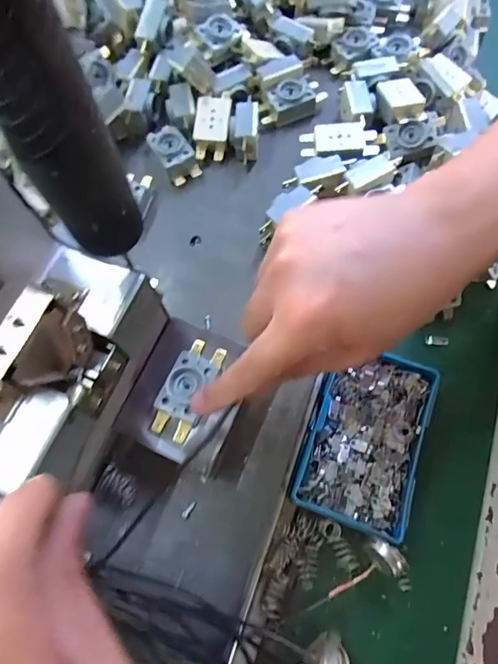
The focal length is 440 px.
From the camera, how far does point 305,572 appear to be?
27.6 cm

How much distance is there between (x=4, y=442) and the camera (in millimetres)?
211

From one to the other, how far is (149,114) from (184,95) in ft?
0.11

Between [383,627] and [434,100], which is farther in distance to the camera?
[434,100]

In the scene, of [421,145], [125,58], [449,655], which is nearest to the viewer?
[449,655]

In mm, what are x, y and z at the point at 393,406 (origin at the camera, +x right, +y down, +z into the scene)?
(100, 51, 307)

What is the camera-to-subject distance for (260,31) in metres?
0.40

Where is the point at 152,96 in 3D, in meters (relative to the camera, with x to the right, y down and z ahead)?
(-0.081, -0.197, 0.366)

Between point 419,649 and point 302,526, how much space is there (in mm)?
94

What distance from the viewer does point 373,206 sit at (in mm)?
207

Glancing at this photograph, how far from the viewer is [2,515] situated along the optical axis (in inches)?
4.92

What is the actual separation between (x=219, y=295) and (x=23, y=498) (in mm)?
212

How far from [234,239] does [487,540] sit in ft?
0.88

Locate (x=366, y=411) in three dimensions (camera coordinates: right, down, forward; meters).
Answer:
(0.081, 0.055, 0.309)

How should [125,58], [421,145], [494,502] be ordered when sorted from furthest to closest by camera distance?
[125,58]
[421,145]
[494,502]

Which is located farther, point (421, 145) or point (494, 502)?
point (421, 145)

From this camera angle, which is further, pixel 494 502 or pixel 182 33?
pixel 182 33

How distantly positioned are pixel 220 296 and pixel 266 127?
15.7cm

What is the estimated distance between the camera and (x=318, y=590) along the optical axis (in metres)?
0.28

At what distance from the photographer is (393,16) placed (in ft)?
1.33

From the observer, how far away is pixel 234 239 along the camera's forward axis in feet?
1.12

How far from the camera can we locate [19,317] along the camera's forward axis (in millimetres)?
208

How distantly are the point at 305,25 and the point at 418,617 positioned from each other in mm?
457
